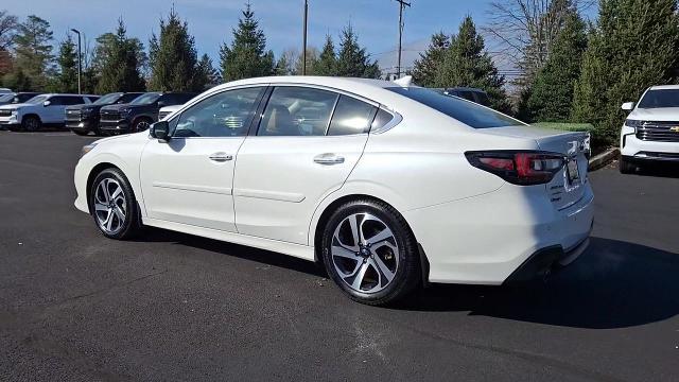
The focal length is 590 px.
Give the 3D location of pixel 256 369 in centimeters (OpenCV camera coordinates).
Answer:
(-45, 96, 317)

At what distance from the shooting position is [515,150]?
3609 millimetres

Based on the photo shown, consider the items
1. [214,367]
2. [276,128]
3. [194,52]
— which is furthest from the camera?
[194,52]

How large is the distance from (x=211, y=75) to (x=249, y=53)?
12.1m

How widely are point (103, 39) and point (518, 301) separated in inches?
2658

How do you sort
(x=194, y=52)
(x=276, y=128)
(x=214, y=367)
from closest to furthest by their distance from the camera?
(x=214, y=367), (x=276, y=128), (x=194, y=52)

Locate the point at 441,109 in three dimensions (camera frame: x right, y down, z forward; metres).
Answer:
(0.72, -0.57, 4.17)

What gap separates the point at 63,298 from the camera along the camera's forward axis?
4148 millimetres

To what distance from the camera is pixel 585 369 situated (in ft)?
10.5

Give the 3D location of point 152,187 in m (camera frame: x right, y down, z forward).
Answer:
(-1.66, -0.03, 5.24)

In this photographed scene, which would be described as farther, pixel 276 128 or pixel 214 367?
pixel 276 128

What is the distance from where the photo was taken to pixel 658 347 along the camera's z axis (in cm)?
348

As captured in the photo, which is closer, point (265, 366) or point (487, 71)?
point (265, 366)

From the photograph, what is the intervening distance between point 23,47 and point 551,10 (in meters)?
69.9

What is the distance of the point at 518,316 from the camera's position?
393 centimetres

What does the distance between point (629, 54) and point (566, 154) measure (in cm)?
1322

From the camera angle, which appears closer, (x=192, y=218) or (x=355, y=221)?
(x=355, y=221)

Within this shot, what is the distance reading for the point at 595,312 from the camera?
13.1 feet

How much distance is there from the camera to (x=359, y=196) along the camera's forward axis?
13.2 feet

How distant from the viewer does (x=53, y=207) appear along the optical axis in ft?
24.4

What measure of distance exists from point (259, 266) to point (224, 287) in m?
0.56

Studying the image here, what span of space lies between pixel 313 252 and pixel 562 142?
1870 mm

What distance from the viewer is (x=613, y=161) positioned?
539 inches
